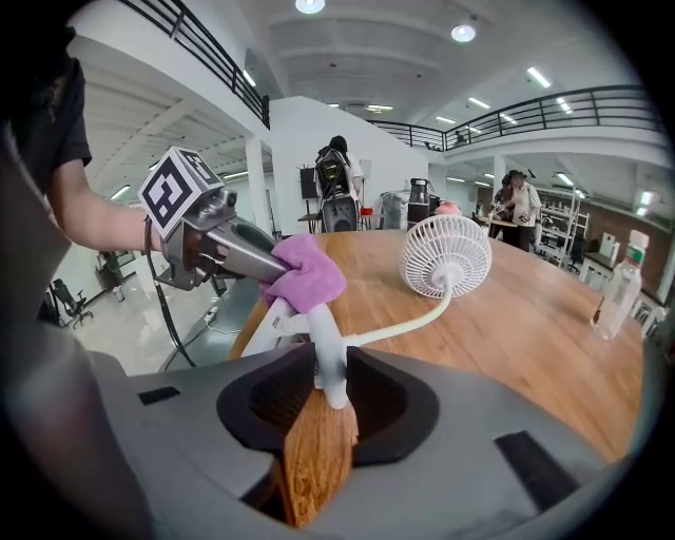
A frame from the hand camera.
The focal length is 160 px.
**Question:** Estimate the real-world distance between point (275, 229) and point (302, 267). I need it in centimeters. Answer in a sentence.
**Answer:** Point (302, 267) lies at a distance from point (275, 229) of about 411 centimeters.

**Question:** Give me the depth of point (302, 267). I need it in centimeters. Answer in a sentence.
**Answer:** From the viewpoint of this photo, point (302, 267) is 17 centimeters away.

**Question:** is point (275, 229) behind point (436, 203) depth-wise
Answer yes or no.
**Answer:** Yes

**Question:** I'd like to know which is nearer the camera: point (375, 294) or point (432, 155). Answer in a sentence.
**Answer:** For point (375, 294) versus point (432, 155), closer to the camera is point (375, 294).

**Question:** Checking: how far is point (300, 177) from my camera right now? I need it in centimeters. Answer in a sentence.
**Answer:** Point (300, 177) is at a depth of 313 centimeters.

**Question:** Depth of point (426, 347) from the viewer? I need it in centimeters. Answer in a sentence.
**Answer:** The camera sees point (426, 347) at a depth of 17 centimeters.

